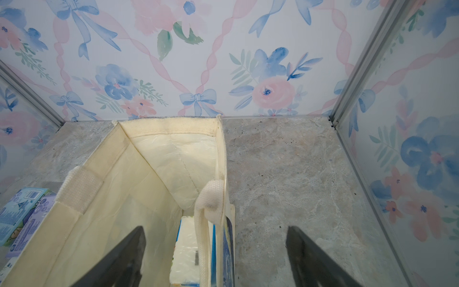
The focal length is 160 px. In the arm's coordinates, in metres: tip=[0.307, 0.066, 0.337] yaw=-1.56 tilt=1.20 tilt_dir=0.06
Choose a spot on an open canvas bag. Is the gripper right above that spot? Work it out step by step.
Open canvas bag: at (169, 127)
Where the gripper would land: (227, 255)
Gap right in the image: about -0.077 m
Gap up in the image: about 0.139 m
Image right, in the arm's axes = (cos(yaw), sin(yaw)) = (cos(-1.56), sin(-1.56)) = (0.011, -1.000)
Image up, in the arm's axes = (-sin(yaw), cos(yaw)) = (1.000, 0.011)
Move = gap right * image right + gap up * image up = -0.077 * (0.011, -1.000) + 0.139 * (1.000, 0.011) = (0.138, 0.079) m
Target = tip + move = (0.307, 0.066) + (0.138, 0.079) = (0.445, 0.145) m
Distance to move = sqrt(0.138^2 + 0.079^2) = 0.159 m
Lined up (within 0.02 m)? 0.159 >= 0.02, so no
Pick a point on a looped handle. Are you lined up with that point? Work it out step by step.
Looped handle: at (211, 199)
Where the gripper would land: (227, 255)
Gap right in the image: about -0.012 m
Gap up in the image: about 0.036 m
Image right, in the arm's axes = (cos(yaw), sin(yaw)) = (cos(-1.56), sin(-1.56)) = (0.011, -1.000)
Image up, in the arm's axes = (-sin(yaw), cos(yaw)) = (1.000, 0.011)
Move = gap right * image right + gap up * image up = -0.012 * (0.011, -1.000) + 0.036 * (1.000, 0.011) = (0.036, 0.012) m
Target = tip + move = (0.307, 0.066) + (0.036, 0.012) = (0.343, 0.078) m
Distance to move = sqrt(0.036^2 + 0.012^2) = 0.038 m
Lined up (within 0.02 m)? 0.038 >= 0.02, so no
